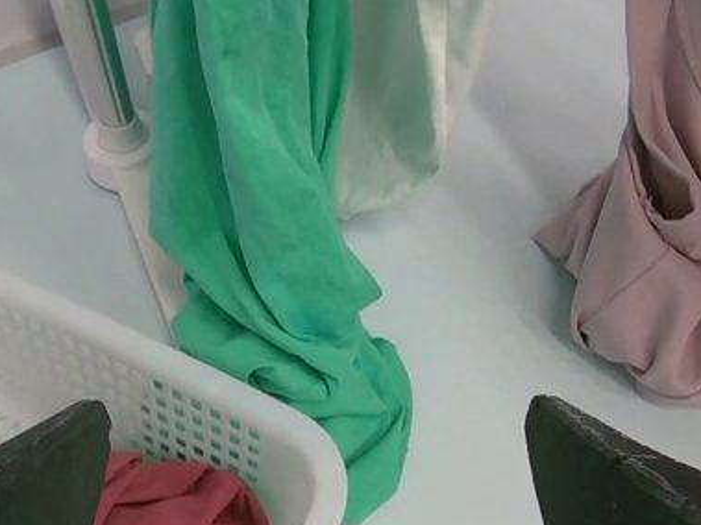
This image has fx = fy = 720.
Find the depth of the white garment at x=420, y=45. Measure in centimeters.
40.8
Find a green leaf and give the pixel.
can't see any green leaf
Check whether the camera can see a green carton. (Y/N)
N
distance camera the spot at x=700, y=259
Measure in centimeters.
42.3
